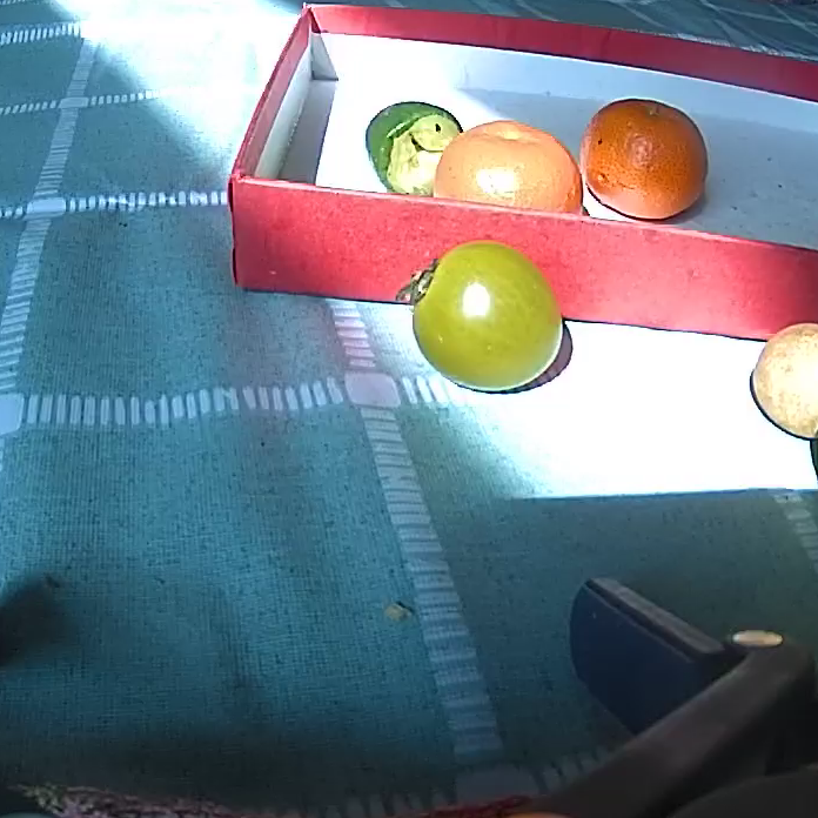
I'm wondering whether the yellow-green tomato is less wide than 2 cm. (Y/N)
N
Which one is more distant from the lens: the shallow red cardboard tray or the yellow-green tomato?
The shallow red cardboard tray.
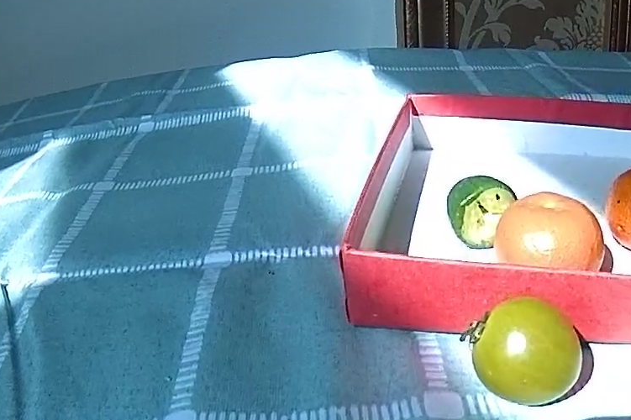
Which one is more distant from the lens: the shallow red cardboard tray or the yellow-green tomato at (x=528, y=348)?
The shallow red cardboard tray.
